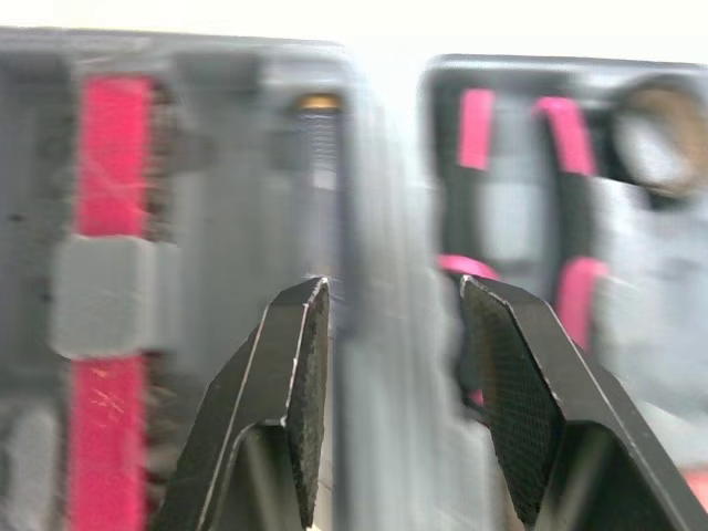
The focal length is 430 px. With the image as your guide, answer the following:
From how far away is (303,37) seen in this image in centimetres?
14.3

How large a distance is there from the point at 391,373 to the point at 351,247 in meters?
0.04

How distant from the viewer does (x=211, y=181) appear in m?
0.13

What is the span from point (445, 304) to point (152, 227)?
0.09 meters

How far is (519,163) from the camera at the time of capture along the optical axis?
13.6cm

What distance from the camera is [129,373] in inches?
4.45

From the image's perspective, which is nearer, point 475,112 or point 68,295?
point 68,295

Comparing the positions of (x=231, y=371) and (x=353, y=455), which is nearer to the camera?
(x=231, y=371)

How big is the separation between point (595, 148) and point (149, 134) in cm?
14.0

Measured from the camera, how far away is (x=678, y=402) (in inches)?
5.42

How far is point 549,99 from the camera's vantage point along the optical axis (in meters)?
0.14

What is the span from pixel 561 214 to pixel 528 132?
28mm

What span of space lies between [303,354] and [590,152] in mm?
122

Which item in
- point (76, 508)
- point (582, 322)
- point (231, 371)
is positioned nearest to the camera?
point (231, 371)

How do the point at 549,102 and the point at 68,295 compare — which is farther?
the point at 549,102

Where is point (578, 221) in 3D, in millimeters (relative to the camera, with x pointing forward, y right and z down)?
(135, 71, -14)

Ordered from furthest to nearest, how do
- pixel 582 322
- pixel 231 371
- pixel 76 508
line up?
pixel 582 322
pixel 76 508
pixel 231 371

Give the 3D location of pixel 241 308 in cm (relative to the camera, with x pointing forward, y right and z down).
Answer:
(12.5, -3.2, 1.3)

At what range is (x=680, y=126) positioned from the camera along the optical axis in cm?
14.8

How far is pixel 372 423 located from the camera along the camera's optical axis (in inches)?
4.91

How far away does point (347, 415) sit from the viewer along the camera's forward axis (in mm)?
125

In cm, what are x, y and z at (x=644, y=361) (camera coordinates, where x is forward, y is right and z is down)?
(13.8, 9.4, 3.1)

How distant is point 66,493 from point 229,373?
82mm
